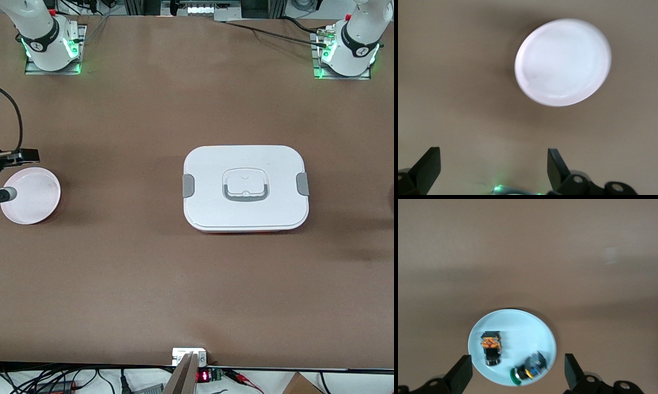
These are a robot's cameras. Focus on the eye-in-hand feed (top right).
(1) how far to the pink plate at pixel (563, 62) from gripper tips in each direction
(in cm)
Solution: right by 13.1 cm / up by 8.3 cm / forward by 23.1 cm
